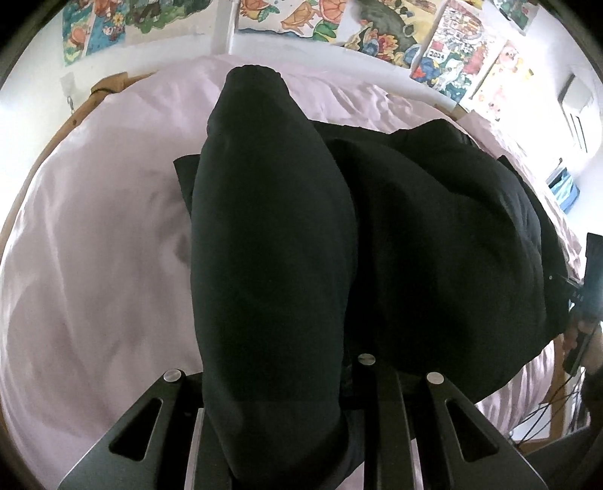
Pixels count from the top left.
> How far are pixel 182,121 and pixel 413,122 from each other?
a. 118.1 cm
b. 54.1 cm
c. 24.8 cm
b
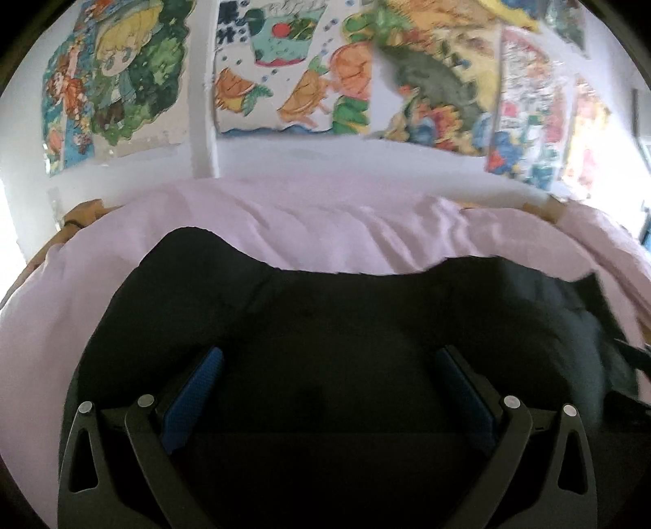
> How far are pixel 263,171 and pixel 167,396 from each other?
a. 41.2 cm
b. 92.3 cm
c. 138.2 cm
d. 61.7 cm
a
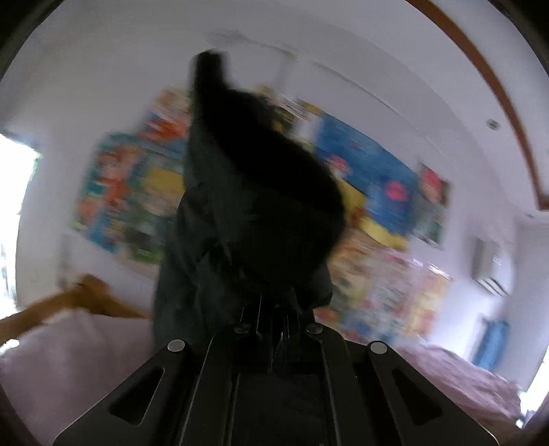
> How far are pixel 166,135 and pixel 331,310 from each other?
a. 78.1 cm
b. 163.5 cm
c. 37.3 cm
a
